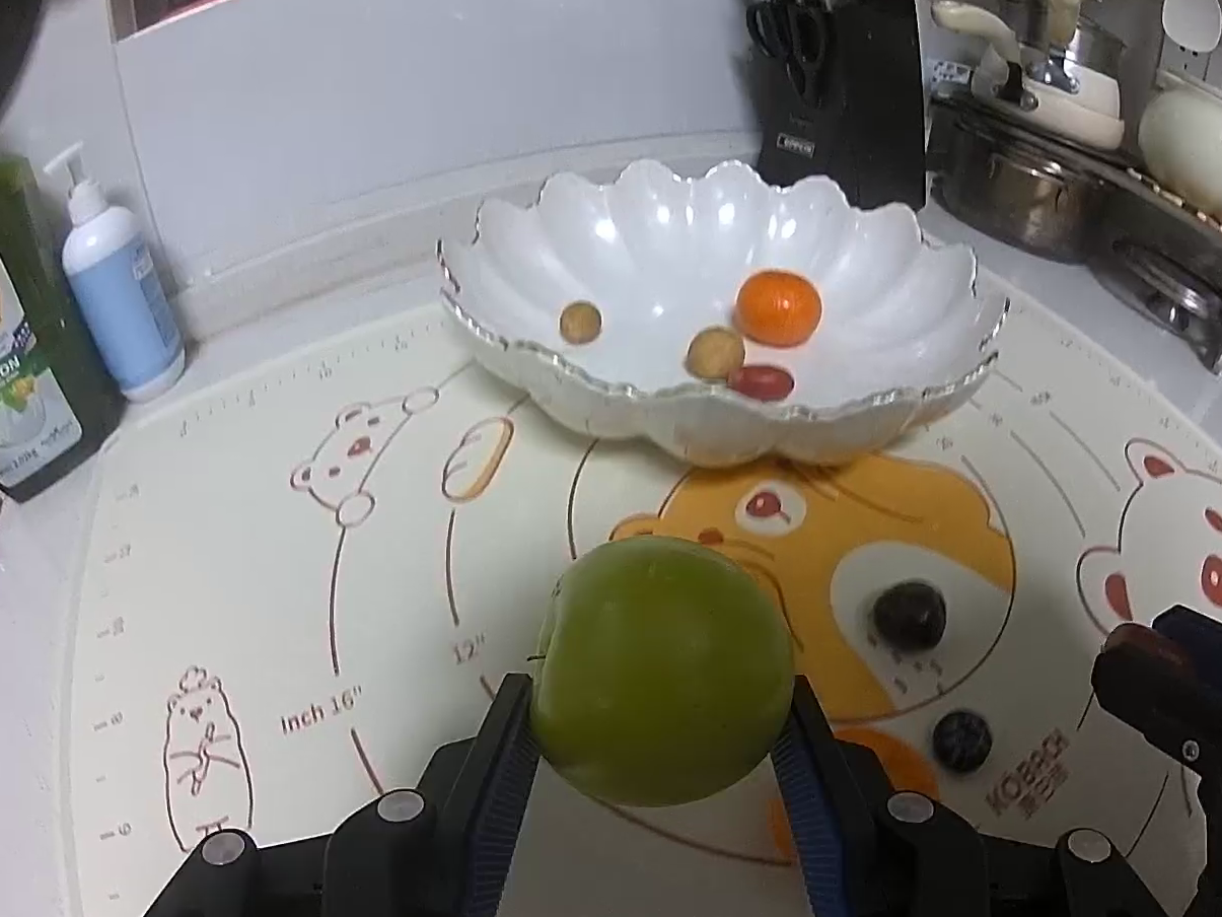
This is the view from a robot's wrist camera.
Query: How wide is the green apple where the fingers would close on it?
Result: 1.6 in
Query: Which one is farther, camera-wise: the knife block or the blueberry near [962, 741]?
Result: the knife block
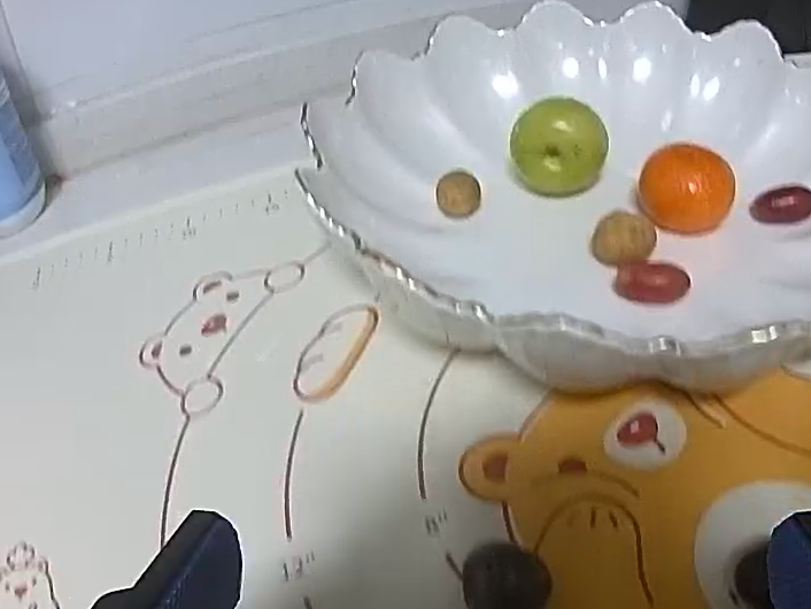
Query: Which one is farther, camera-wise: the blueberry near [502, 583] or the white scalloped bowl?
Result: the white scalloped bowl
